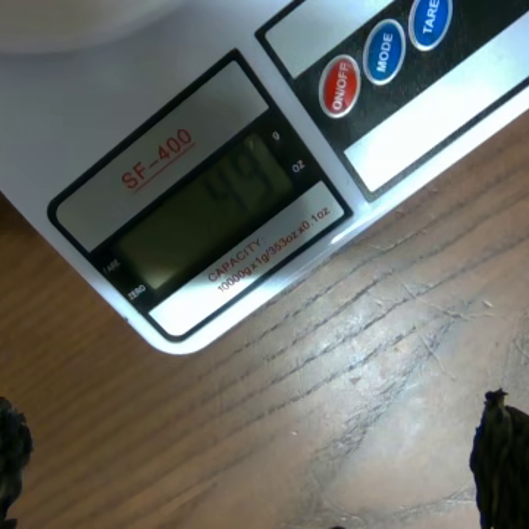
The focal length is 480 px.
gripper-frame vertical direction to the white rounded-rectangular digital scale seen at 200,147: up
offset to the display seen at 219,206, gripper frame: 0.009 metres to the left, then 0.027 metres up, then 0.059 metres forward
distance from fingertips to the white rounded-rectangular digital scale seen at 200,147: 0.076 metres
